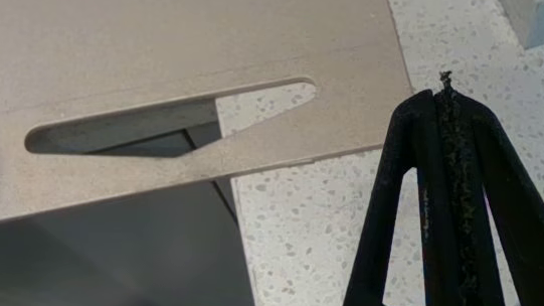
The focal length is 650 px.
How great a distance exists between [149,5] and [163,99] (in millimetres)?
66

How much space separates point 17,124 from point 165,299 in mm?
419

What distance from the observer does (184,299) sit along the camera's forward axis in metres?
0.770

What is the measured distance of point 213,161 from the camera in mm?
344

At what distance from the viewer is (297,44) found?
369mm

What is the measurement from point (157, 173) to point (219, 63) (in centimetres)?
7.1

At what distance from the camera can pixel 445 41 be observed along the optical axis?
358 millimetres

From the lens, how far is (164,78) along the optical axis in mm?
372

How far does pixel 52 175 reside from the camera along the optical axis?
14.01 inches

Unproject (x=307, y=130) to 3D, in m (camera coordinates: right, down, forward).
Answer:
(0.019, -0.012, 0.344)

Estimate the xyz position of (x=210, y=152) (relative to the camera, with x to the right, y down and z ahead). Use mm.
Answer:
(-30, 0, 347)

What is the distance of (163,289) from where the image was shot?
713 mm

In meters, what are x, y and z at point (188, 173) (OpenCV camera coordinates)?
(-0.041, 0.010, 0.343)

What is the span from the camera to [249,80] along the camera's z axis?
362 millimetres

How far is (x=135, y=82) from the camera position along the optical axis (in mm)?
373

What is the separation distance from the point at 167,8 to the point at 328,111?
0.119 metres

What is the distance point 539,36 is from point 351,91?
109 millimetres

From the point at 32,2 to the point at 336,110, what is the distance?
19.6cm
